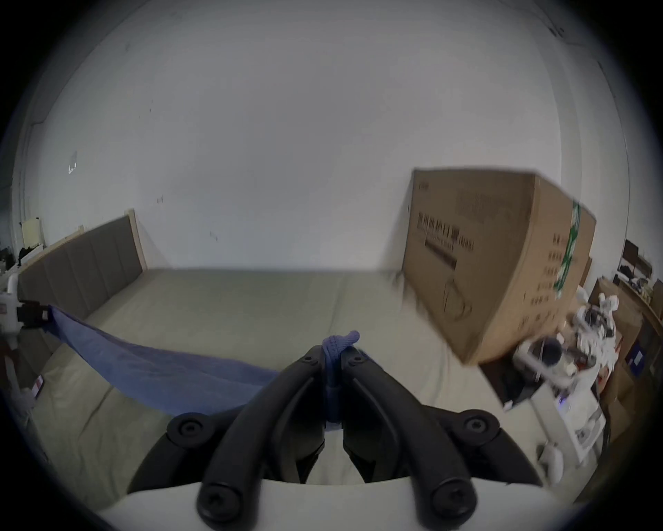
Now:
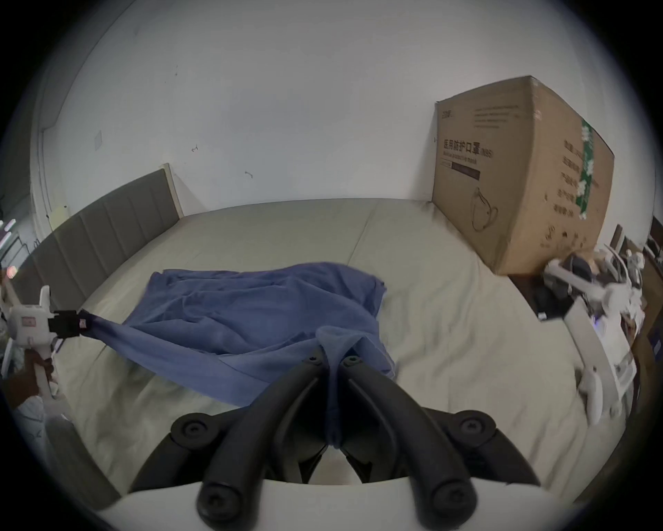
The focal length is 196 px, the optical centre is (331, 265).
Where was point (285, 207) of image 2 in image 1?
[251, 280]
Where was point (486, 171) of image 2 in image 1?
[464, 263]
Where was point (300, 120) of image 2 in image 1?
[270, 184]
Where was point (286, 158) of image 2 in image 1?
[253, 224]
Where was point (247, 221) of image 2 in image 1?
[210, 297]
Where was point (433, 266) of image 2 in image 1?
[403, 370]
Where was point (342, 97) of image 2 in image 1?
[316, 161]
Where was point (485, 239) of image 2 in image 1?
[456, 330]
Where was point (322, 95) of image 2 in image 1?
[294, 157]
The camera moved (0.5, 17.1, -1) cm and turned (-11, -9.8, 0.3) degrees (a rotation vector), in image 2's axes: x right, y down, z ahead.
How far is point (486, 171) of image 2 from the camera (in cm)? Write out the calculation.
Same point in image 1: (464, 263)
Lens distortion: too large to triangulate
Depth by eye ≈ 39.2 cm
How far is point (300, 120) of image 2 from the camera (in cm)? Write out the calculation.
Same point in image 1: (270, 184)
Lens distortion: too large to triangulate
Depth by eye ≈ 73.1 cm
